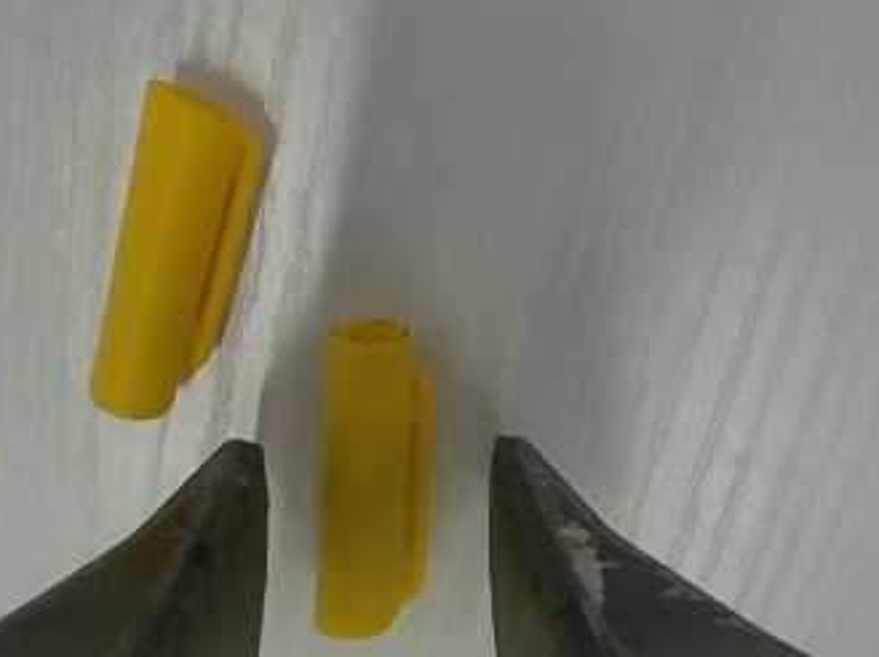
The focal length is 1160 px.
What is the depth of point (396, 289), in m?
0.147
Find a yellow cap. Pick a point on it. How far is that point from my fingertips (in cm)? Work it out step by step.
Where the fingertips would meet: at (374, 462), depth ≈ 14.9 cm
Yellow cap: at (193, 180), depth ≈ 13.6 cm
Ahead = object depth - fingertip depth = 13.6 - 14.9 = -1.3 cm
Right of the fingertips ≈ -2.1 cm
Down from the fingertips ≈ -3.5 cm
Total distance = √(ahead² + right² + down²) = √((-1.3)² + (-2.1)² + (-3.5)²) = 4.3 cm
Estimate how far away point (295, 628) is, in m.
0.165
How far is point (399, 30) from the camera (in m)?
0.137
